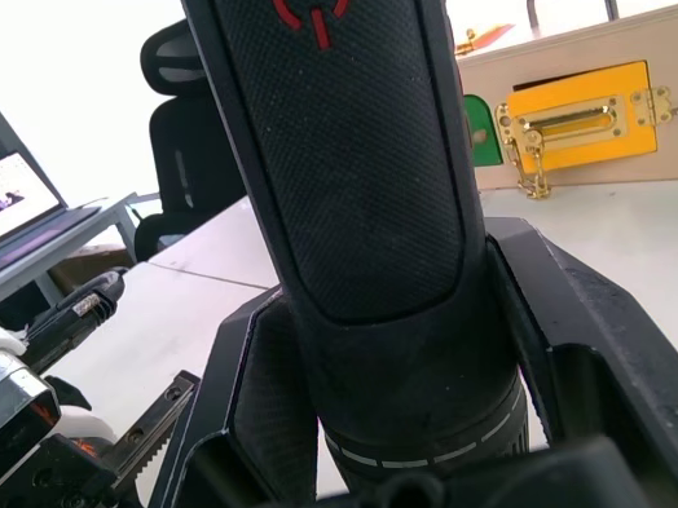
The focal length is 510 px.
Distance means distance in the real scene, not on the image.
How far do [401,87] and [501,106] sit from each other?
41.1 centimetres

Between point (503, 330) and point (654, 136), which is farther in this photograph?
point (654, 136)

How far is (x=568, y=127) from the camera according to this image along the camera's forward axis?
0.40 meters

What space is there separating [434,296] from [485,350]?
0.044ft

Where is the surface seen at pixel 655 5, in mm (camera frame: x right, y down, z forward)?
(218, -171, 337)

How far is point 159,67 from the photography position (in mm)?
1083

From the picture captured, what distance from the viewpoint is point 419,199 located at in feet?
0.21

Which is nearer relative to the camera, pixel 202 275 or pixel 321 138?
pixel 321 138

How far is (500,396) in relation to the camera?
7.9 cm

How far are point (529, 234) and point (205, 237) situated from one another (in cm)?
51.7

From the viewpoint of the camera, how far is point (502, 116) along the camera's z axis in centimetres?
43.5

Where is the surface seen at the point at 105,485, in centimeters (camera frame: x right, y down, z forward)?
(-5.9, 5.8, 12.8)

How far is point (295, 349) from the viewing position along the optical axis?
0.276 feet

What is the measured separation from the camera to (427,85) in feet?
0.20

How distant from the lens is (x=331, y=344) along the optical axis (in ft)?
0.24

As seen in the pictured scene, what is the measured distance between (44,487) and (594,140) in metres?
0.41

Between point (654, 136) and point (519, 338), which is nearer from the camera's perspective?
point (519, 338)

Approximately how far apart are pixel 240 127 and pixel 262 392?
0.118ft

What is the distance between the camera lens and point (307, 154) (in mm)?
63

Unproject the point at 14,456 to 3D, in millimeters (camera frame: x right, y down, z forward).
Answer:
(-76, 48, 120)
